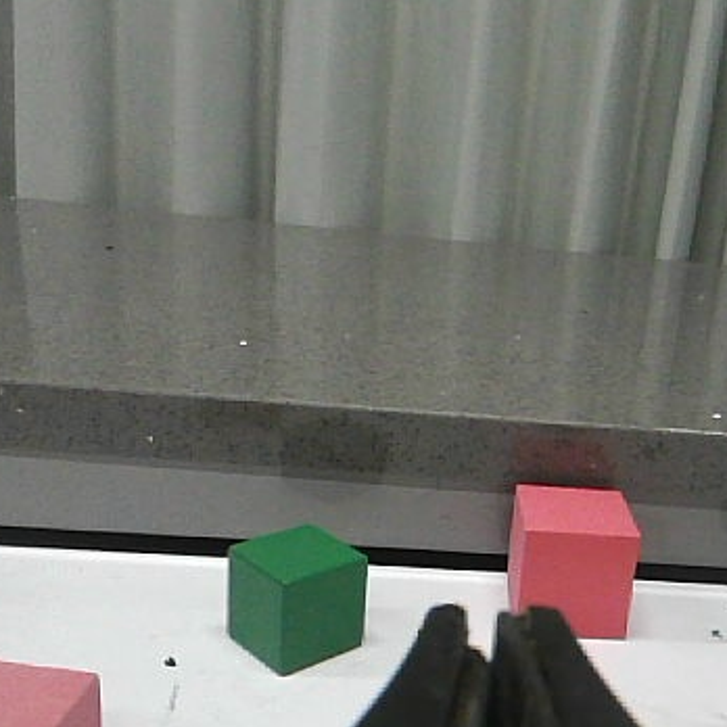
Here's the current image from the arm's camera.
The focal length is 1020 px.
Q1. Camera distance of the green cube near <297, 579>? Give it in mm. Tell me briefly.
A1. Seen from the camera, the green cube near <297, 579> lies at a depth of 463 mm.

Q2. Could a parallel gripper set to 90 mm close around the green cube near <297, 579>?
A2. yep

